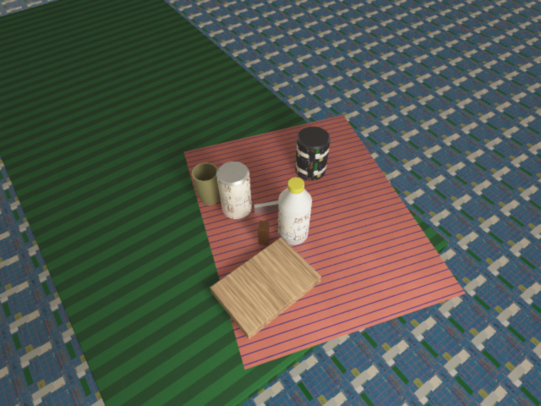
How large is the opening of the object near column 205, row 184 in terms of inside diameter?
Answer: Approximately 1.9 inches.
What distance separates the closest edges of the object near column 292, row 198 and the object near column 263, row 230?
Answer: Approximately 0.8 inches.
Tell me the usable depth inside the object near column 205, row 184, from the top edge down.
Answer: Approximately 3.2 inches.
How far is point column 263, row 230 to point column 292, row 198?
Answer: Approximately 4.0 inches.
